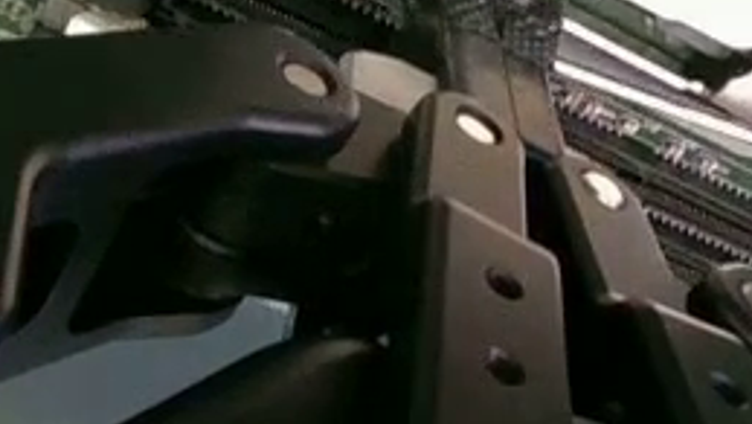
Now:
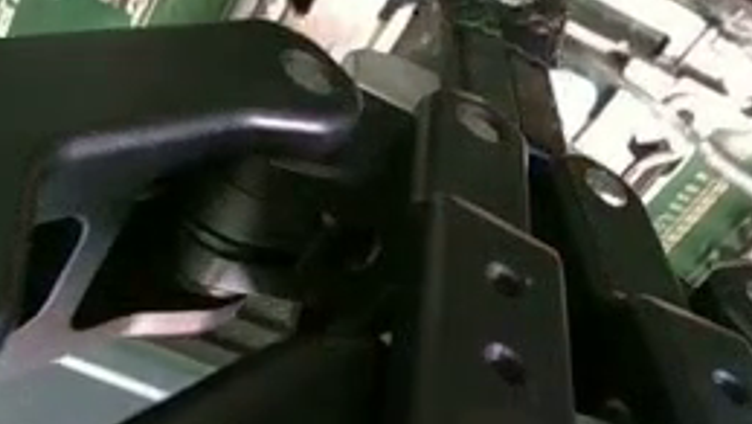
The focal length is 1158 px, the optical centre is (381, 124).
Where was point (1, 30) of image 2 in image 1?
out of view
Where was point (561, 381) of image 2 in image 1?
on the gripper
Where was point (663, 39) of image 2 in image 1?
out of view
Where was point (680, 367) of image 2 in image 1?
on the gripper
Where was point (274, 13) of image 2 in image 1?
out of view
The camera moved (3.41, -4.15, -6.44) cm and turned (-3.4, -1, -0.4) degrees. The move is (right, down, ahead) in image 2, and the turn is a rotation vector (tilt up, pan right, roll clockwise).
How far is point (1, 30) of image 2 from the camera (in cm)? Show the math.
In image 1: out of view, so can't triangulate
Depth by eye ≈ 20.4 cm
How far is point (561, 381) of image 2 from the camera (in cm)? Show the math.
In image 1: it moves with the camera, so can't triangulate
Depth by eye ≈ 8.4 cm
